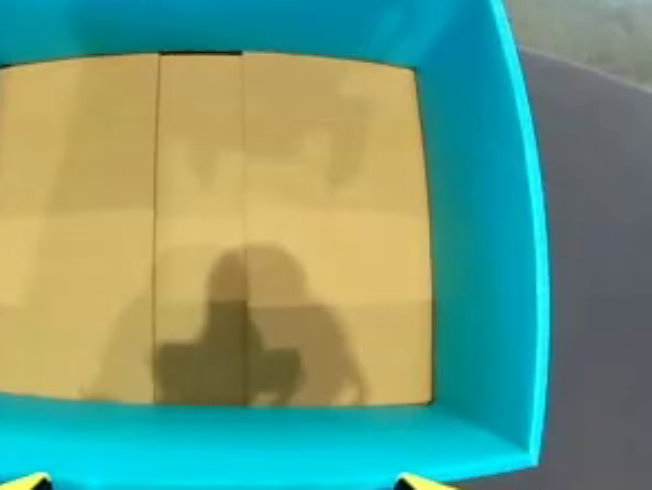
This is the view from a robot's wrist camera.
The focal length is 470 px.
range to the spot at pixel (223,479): 195 mm
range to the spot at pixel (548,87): 427 mm
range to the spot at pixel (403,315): 356 mm
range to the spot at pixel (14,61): 308 mm
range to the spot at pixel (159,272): 321 mm
